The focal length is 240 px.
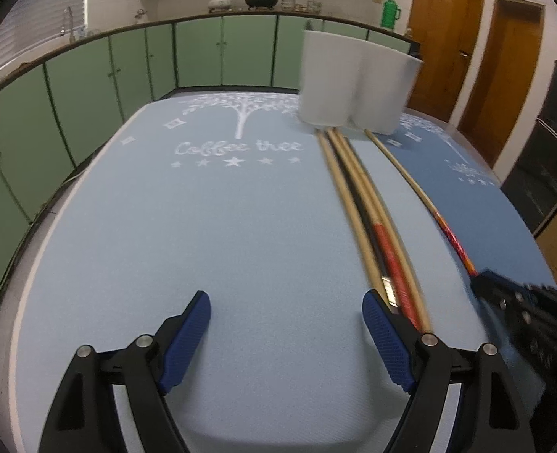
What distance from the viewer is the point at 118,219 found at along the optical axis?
158mm

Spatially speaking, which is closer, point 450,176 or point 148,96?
point 450,176

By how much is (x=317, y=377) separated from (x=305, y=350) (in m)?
0.016

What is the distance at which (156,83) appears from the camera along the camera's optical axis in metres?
1.523

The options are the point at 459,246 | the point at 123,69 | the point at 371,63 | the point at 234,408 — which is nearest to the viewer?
the point at 234,408

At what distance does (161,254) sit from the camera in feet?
0.465

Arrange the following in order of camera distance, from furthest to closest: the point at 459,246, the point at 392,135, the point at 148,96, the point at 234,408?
1. the point at 148,96
2. the point at 392,135
3. the point at 459,246
4. the point at 234,408

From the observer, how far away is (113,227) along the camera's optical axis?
0.500 feet

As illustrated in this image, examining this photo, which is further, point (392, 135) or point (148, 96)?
point (148, 96)

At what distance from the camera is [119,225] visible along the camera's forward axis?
6.09 inches

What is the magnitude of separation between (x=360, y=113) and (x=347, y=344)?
281 millimetres

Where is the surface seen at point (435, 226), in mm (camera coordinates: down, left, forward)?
(0, -141, 177)

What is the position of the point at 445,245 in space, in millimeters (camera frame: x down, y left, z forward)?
(16, -144, 164)

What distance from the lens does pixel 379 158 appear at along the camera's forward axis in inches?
9.44

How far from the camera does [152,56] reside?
1309 mm

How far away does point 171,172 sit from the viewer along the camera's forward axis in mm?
198

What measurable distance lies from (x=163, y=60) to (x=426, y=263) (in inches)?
90.40

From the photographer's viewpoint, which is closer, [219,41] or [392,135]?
[392,135]

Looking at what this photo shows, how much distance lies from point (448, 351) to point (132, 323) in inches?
6.13

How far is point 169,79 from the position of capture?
1.694 m

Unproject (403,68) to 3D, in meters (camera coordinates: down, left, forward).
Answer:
(-0.195, -0.150, 0.208)

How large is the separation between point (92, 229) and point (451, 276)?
0.955 feet

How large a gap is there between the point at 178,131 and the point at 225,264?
19.9 centimetres
